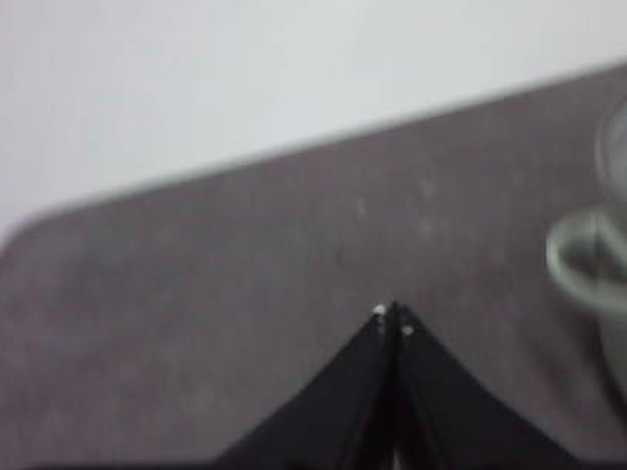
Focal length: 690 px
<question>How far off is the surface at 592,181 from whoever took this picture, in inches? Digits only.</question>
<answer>22.2</answer>
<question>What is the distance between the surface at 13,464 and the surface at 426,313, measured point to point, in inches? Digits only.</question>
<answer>10.7</answer>
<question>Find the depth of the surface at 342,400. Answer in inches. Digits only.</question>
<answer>3.8</answer>
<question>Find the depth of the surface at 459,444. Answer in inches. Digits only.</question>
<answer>3.3</answer>
